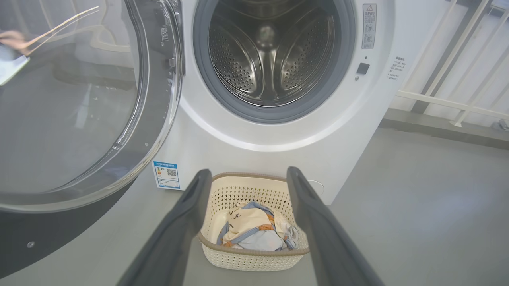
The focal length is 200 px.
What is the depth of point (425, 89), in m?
1.274
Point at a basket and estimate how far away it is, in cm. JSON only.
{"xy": [237, 187], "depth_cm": 56.5}
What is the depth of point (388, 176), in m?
0.835
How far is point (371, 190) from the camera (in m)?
0.752
